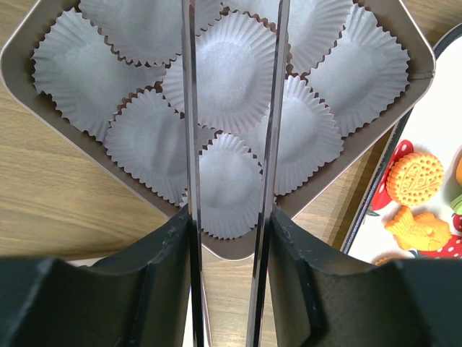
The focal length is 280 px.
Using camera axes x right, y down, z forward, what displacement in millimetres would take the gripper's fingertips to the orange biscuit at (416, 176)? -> 157, -17, 87
